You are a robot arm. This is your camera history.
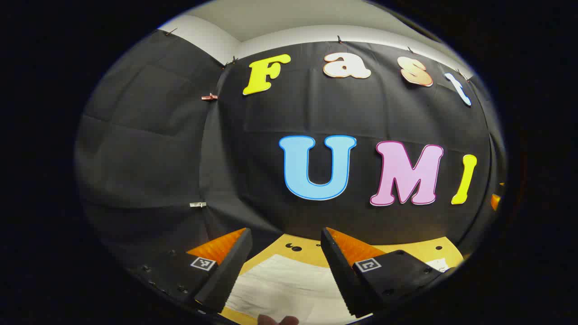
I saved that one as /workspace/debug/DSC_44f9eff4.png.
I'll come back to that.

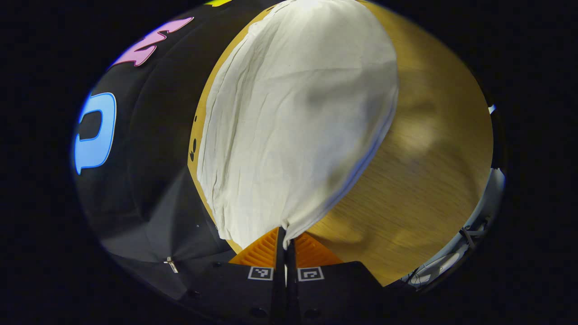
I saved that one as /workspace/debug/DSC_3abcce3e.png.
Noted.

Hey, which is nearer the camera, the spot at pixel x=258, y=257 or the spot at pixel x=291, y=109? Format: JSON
{"result": "spot at pixel x=258, y=257"}

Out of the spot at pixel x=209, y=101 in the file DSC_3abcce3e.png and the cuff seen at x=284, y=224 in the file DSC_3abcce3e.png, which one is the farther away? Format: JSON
{"result": "spot at pixel x=209, y=101 in the file DSC_3abcce3e.png"}

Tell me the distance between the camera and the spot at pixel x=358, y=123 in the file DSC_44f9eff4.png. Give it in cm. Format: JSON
{"result_cm": 48.1}

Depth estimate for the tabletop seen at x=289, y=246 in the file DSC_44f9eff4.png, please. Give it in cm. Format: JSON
{"result_cm": 65.7}

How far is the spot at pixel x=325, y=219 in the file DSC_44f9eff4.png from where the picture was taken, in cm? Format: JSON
{"result_cm": 61.7}

